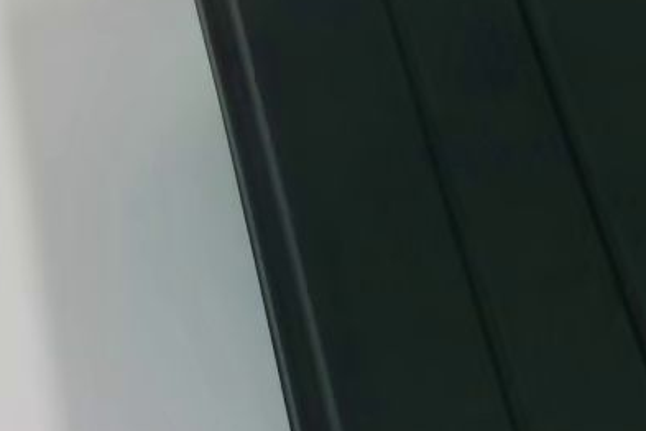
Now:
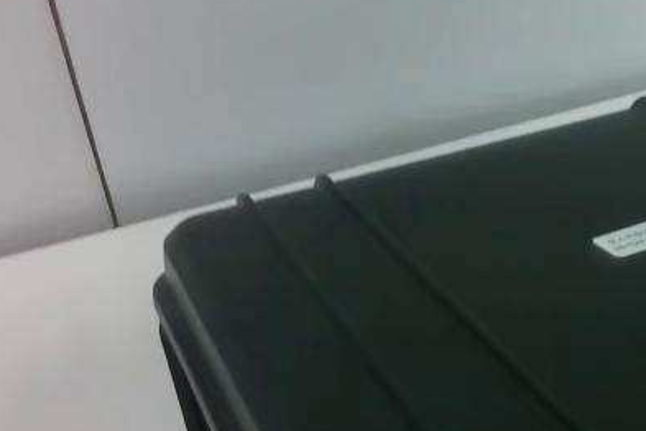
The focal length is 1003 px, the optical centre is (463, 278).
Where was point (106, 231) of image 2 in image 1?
out of view
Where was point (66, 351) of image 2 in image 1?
out of view
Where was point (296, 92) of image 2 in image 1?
out of view
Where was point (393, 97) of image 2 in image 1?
out of view
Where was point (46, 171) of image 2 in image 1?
out of view
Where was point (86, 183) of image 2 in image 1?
out of view
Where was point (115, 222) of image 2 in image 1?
out of view
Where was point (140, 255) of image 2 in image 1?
out of view
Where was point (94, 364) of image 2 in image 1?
out of view
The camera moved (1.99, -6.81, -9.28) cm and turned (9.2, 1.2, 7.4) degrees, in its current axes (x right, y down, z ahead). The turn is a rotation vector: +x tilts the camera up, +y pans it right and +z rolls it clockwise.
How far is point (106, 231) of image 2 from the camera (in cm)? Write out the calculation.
Same point in image 1: out of view, so can't triangulate
Depth ≈ 50.9 cm
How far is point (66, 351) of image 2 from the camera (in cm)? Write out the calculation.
Same point in image 1: out of view, so can't triangulate
Depth ≈ 45.0 cm
